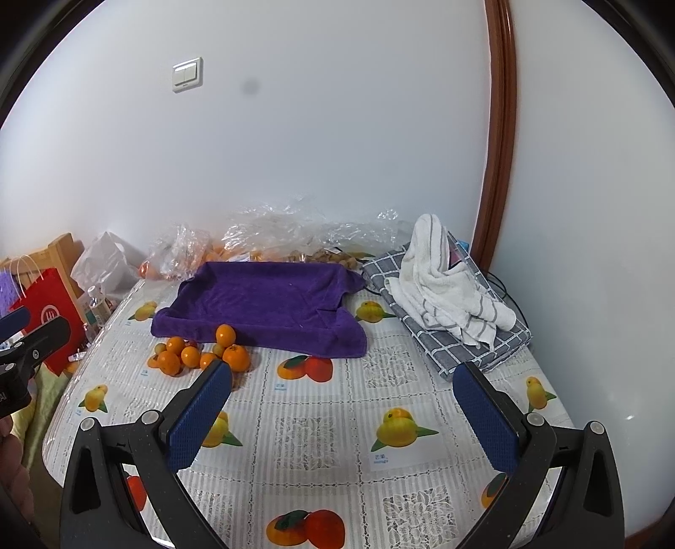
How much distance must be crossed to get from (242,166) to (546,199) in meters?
0.708

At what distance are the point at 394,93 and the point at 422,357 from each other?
1.863ft

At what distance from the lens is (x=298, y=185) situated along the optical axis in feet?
1.942

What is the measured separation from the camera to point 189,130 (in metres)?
0.482

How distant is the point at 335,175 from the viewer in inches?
22.97

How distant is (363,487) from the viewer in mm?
225

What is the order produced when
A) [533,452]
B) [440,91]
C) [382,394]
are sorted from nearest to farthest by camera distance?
1. [533,452]
2. [382,394]
3. [440,91]

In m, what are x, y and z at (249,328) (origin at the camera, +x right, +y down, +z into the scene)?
(-0.148, 0.064, 0.390)

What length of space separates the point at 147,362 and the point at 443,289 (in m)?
0.527

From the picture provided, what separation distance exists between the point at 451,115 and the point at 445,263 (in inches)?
15.58

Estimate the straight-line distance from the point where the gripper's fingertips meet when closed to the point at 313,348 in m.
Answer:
0.271

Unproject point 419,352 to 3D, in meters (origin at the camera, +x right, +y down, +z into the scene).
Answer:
(0.124, 0.105, 0.401)

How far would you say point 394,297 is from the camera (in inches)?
18.13

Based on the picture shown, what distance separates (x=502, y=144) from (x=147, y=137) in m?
0.941

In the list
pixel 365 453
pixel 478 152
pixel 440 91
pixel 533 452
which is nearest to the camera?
pixel 533 452

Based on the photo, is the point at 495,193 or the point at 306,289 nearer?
the point at 306,289

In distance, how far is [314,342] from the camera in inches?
15.32

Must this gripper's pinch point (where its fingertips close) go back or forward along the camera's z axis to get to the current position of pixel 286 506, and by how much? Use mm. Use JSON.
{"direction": "forward", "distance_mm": 71}

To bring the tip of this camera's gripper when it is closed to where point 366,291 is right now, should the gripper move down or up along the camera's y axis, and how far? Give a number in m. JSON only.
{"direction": "up", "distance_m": 0.029}

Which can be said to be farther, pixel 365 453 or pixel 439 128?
pixel 439 128

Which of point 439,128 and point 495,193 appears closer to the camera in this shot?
point 439,128

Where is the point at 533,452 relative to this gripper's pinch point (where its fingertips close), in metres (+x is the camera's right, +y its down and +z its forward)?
(0.052, 0.009, -0.082)

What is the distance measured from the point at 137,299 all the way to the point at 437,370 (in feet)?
2.143

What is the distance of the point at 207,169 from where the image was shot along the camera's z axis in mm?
547

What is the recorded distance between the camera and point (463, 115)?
498mm

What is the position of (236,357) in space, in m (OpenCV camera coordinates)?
(-0.156, 0.102, 0.346)

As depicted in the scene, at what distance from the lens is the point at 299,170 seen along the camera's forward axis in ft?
1.873
